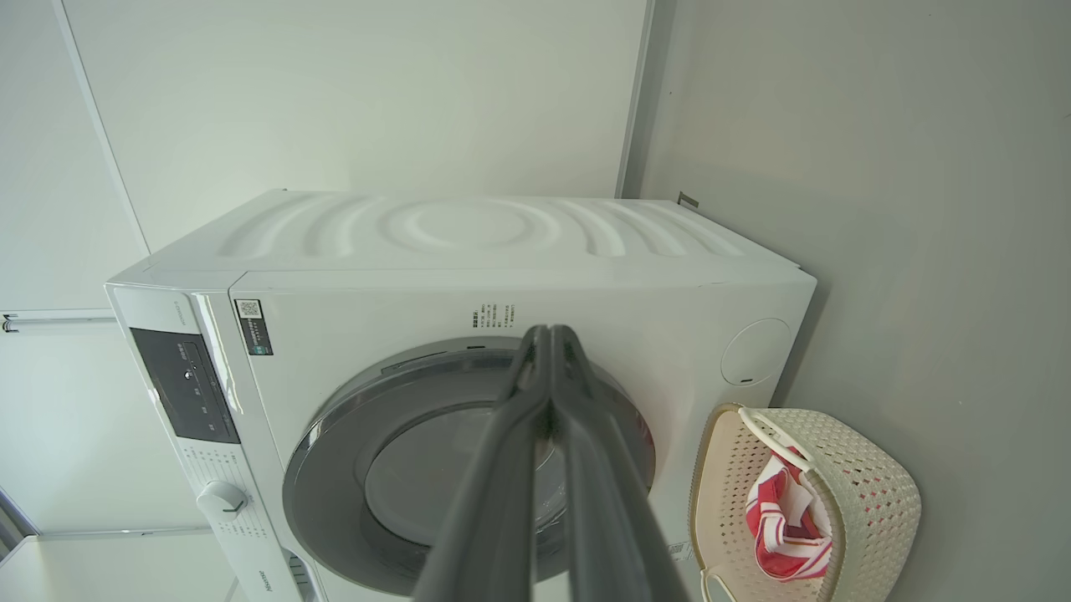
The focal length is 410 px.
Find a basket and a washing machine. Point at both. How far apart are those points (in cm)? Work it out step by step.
Basket: pixel (864, 486), depth ≈ 38.8 cm
Washing machine: pixel (325, 318), depth ≈ 40.2 cm
Difference across the image ≈ 55.2 cm
Depth difference = 40.2 − 38.8 = 1.4 cm
Distance = √(difference across the image² + depth difference²) = √(55.2² + 1.4²) = 55.2 cm
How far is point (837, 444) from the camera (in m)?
0.44
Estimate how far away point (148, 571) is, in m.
1.12
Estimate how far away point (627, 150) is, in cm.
92.4
